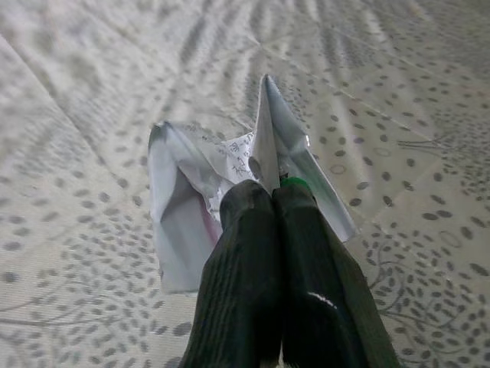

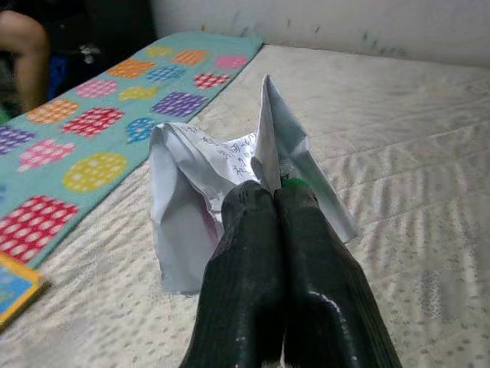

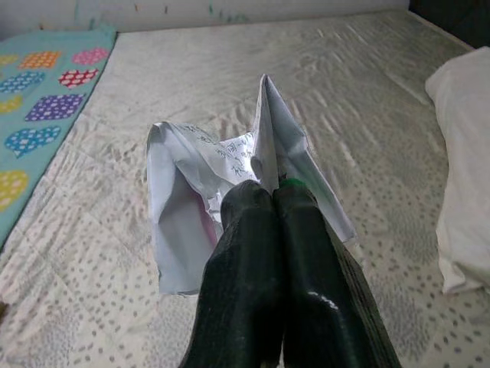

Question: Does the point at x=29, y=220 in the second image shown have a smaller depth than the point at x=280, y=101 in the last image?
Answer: nope

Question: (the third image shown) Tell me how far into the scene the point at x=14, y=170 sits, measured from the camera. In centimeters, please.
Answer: 67.7 centimetres

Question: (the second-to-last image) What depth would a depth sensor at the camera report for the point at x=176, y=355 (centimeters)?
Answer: 39.7 centimetres

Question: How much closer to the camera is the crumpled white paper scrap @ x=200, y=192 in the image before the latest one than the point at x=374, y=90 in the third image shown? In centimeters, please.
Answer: 73.3 centimetres

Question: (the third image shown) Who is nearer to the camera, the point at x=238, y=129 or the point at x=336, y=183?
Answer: the point at x=336, y=183

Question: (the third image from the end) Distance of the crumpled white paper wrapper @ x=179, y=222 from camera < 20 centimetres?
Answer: yep

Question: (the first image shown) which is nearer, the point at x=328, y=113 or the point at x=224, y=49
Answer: the point at x=328, y=113

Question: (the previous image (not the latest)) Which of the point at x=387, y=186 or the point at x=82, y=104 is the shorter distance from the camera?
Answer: the point at x=387, y=186

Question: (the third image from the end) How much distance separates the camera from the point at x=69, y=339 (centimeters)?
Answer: 14.2 centimetres

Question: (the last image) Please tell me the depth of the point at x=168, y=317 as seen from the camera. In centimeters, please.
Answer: 43.0 centimetres

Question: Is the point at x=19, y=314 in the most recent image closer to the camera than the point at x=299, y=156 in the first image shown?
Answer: nope

